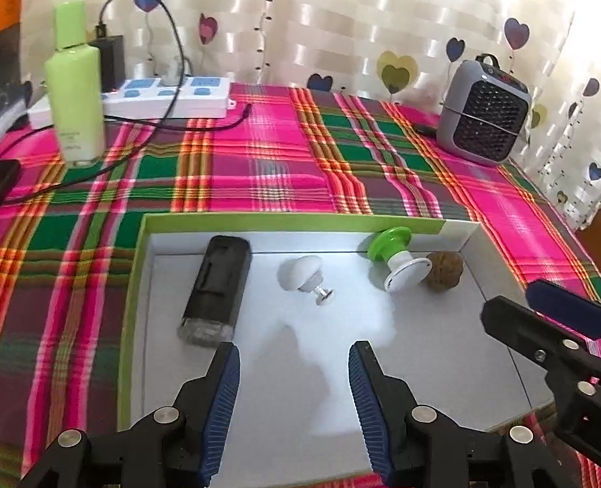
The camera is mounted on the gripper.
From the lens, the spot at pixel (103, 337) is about 6 in away.
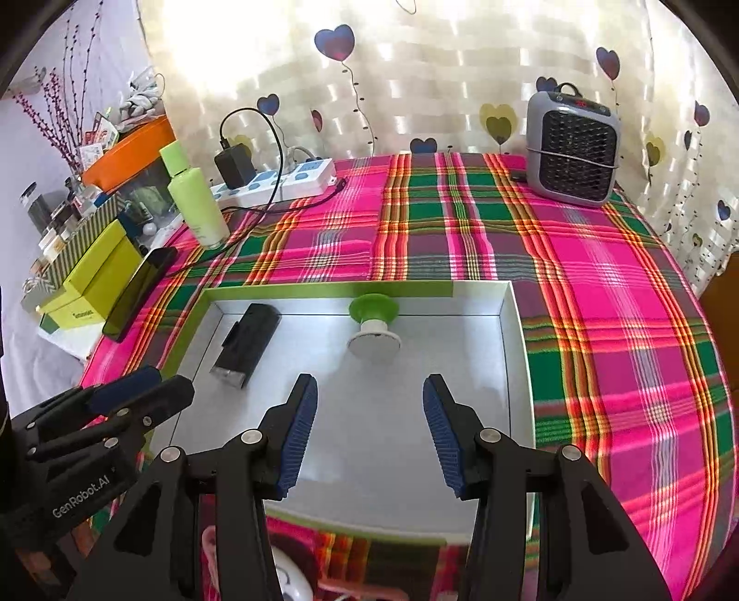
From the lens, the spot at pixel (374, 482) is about 5 in away.
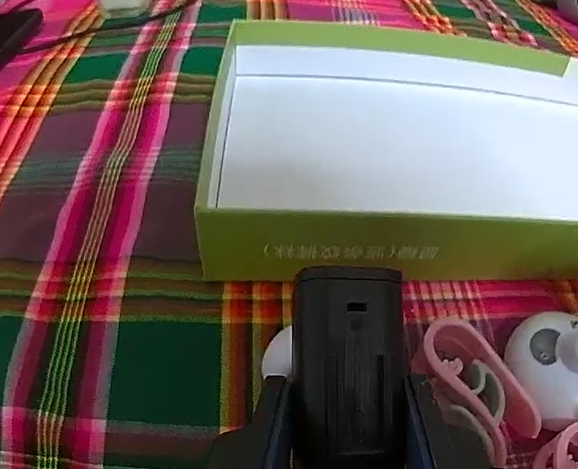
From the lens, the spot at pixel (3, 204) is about 8 in away.
